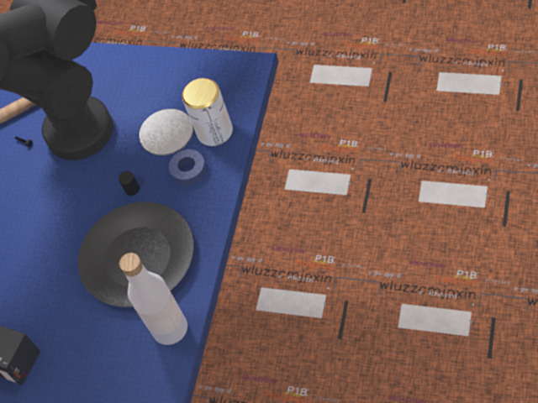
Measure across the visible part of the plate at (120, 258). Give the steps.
True size: about 20.2 cm
Edges: (80, 275), (190, 230)
Apparent size = sqrt((190 - 80)^2 + (275 - 230)^2) = 119 px
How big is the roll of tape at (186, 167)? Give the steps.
True size: about 6.2 cm
Edges: (171, 175), (203, 159)
Apparent size = sqrt((203 - 171)^2 + (175 - 159)^2) = 36 px
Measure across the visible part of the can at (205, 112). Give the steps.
True size: about 6.4 cm
Edges: (190, 119), (224, 105)
Apparent size = sqrt((224 - 190)^2 + (119 - 105)^2) = 37 px
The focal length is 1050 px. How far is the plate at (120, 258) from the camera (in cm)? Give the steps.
Depth = focal length * true size / apparent size = 1050 * 20.2 / 119 = 178.2 cm
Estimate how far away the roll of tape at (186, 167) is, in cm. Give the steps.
Depth = focal length * true size / apparent size = 1050 * 6.2 / 36 = 180.8 cm
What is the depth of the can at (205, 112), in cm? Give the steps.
Depth = focal length * true size / apparent size = 1050 * 6.4 / 37 = 181.6 cm
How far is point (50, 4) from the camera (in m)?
1.707
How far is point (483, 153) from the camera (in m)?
2.783
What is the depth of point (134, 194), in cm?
185.9
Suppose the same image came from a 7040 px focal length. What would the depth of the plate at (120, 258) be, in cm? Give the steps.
Depth = focal length * true size / apparent size = 7040 * 20.2 / 119 = 1195.0 cm
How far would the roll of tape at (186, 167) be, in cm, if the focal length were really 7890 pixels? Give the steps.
Depth = focal length * true size / apparent size = 7890 * 6.2 / 36 = 1358.8 cm
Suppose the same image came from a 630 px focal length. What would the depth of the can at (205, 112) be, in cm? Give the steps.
Depth = focal length * true size / apparent size = 630 * 6.4 / 37 = 109.0 cm
